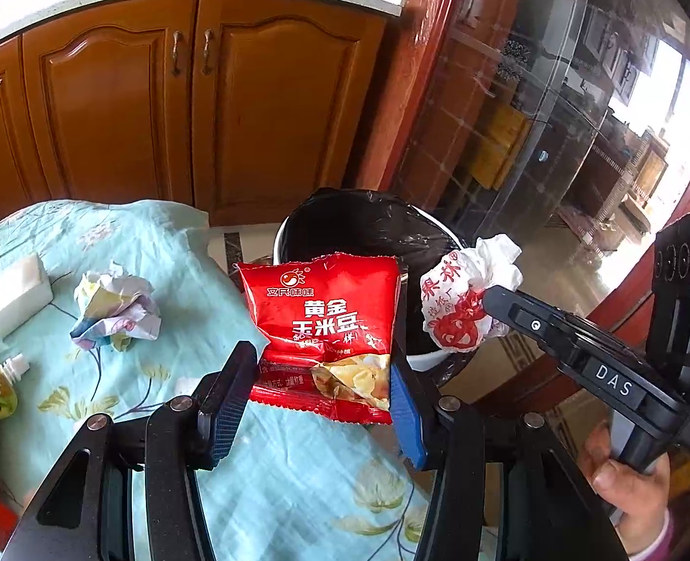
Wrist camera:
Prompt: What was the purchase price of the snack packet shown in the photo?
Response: The photo cannot show this.

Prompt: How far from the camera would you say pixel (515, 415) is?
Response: 0.439 m

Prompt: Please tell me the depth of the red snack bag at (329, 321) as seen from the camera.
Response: 0.116 m

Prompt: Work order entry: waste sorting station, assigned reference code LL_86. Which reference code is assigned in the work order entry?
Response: LL_86

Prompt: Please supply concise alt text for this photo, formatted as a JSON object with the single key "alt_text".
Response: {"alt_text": "Two black grippers holding a snack packet and a crumpled wrapper near a lined bin in a room with wooden cabinets."}

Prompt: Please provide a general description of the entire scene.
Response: A black gripper holds a red snack packet in front of a bin lined with a black bag, while a second hand-held gripper on the right holds a crumpled white and red wrapper. A light blue cloth with a leaf pattern covers the surface on the left, where another crumpled wrapper lies. Brown wooden cabinet doors stand in the background.

